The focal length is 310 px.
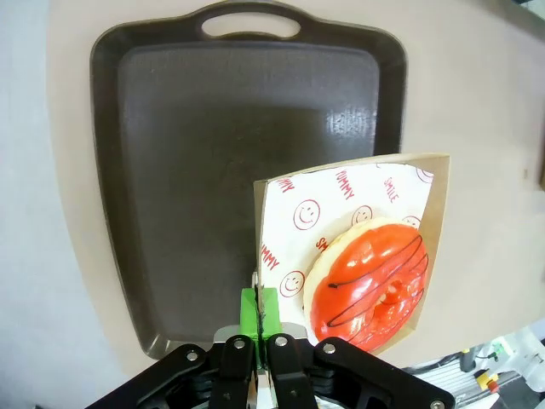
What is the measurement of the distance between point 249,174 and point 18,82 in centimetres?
120.1

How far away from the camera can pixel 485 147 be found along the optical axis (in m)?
0.318

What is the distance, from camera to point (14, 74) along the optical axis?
0.833 m

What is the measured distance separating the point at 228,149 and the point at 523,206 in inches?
17.54

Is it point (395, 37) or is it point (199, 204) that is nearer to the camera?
point (395, 37)

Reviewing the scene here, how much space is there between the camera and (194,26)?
234 millimetres

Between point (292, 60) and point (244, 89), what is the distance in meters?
0.052

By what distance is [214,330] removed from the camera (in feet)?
1.227

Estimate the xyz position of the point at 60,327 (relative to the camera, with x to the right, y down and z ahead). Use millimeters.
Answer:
(-1113, 631, 1328)

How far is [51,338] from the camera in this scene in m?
1.356

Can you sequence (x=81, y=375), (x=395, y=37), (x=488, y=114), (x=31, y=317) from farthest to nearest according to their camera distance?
(x=81, y=375)
(x=31, y=317)
(x=488, y=114)
(x=395, y=37)

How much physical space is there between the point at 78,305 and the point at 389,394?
1596 mm

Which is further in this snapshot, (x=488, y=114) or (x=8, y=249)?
(x=8, y=249)

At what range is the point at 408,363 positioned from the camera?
0.458 metres

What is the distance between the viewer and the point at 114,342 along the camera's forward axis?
0.370 metres

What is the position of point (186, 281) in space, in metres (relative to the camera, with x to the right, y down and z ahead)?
(-0.091, 0.081, 0.340)

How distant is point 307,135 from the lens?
0.293 m

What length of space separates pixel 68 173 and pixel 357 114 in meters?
0.305

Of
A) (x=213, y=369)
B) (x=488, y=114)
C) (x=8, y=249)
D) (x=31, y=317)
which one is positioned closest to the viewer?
(x=213, y=369)

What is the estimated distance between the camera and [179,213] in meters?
0.308

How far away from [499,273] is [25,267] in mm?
1760

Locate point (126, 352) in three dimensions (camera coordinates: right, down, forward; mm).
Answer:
(-201, 202, 379)
